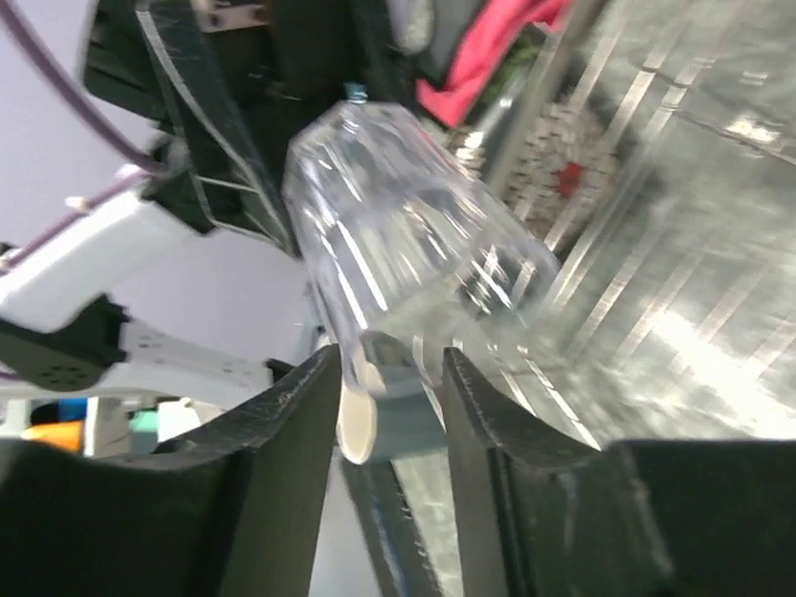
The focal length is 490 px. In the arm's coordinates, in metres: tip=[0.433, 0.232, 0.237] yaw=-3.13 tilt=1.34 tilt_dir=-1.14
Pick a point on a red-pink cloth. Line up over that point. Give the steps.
Red-pink cloth: at (485, 44)
Going straight down, the gripper lands at: (765, 376)
Error right in the picture ≈ -0.183 m
Error up in the picture ≈ 0.325 m
Picture right, in the arm's axes = (cos(yaw), sin(yaw)) = (cos(-3.13), sin(-3.13)) = (-1.000, -0.012)
Picture up, in the arm's axes = (-sin(yaw), cos(yaw)) = (0.012, -1.000)
Move = error right × picture right + error up × picture up = -0.183 × (-1.000, -0.012) + 0.325 × (0.012, -1.000) = (0.187, -0.323) m
Target = tip + move = (0.433, 0.232) + (0.187, -0.323) = (0.620, -0.091) m
Distance to move = √(0.187² + (-0.323)²) = 0.373 m
Lined up to begin with (within 0.02 m)? 0.373 ≥ 0.02, so no
